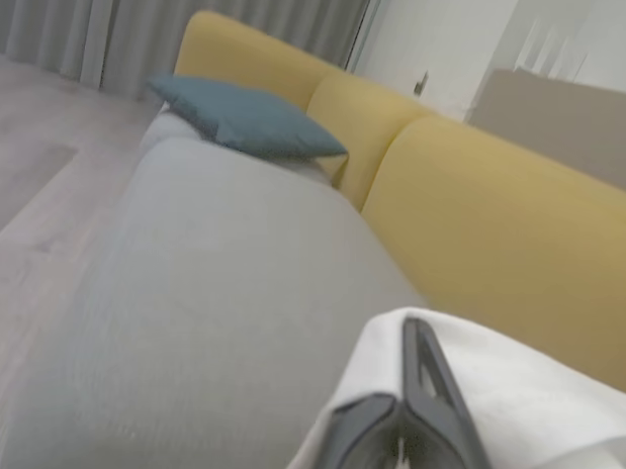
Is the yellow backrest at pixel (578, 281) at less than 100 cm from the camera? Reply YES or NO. YES
